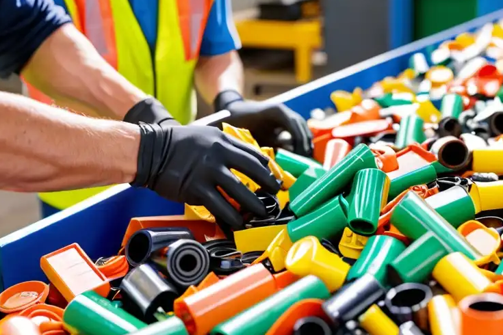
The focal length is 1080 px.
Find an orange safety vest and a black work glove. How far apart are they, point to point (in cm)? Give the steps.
Orange safety vest: at (118, 17), depth ≈ 212.3 cm
Black work glove: at (202, 169), depth ≈ 149.1 cm
Difference across the image ≈ 36.6 cm
Depth difference = 212.3 − 149.1 = 63.2 cm
Total distance = √(difference across the image² + depth difference²) = √(36.6² + 63.2²) = 73.0 cm
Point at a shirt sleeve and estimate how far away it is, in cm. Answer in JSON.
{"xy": [220, 22], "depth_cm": 227.7}
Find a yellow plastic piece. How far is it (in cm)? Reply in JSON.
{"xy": [317, 262], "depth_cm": 134.4}
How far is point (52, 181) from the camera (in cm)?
139.4
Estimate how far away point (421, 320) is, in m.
1.272
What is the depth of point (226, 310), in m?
1.277
